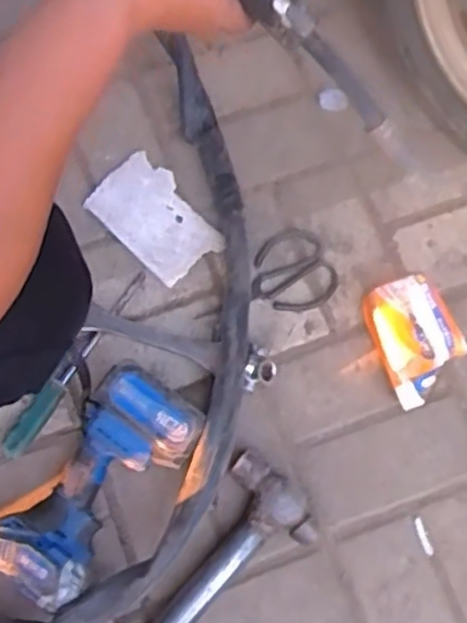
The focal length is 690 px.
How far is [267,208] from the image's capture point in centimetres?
82.7

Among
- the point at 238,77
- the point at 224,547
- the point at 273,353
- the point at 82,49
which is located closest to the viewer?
the point at 82,49

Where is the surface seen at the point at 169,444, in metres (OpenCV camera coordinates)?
(-0.062, 0.130, 0.667)

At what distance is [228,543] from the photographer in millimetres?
696

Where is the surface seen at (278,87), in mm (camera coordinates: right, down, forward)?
(55, -278, 874)

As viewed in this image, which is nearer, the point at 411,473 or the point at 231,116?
the point at 411,473

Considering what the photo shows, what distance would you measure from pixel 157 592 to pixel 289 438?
0.210m

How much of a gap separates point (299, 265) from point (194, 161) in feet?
0.583

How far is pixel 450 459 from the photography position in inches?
29.47

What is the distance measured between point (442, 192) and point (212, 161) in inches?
11.01

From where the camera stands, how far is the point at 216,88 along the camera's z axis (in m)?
0.866

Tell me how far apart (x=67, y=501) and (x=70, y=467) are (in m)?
0.034

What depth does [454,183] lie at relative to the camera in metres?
0.857

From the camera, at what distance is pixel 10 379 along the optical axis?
452 mm

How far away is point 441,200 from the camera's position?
847 millimetres

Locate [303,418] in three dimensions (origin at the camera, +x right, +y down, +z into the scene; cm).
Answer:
(7.6, 11.7, 75.7)

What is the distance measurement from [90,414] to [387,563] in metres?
0.344

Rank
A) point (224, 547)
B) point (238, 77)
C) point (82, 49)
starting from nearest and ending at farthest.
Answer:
point (82, 49) → point (224, 547) → point (238, 77)

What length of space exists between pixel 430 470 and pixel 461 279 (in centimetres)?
22.3

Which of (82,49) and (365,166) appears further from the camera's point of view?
(365,166)

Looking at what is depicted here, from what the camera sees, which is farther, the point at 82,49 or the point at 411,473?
the point at 411,473

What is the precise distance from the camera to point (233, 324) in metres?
0.732

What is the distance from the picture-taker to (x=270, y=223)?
2.691ft
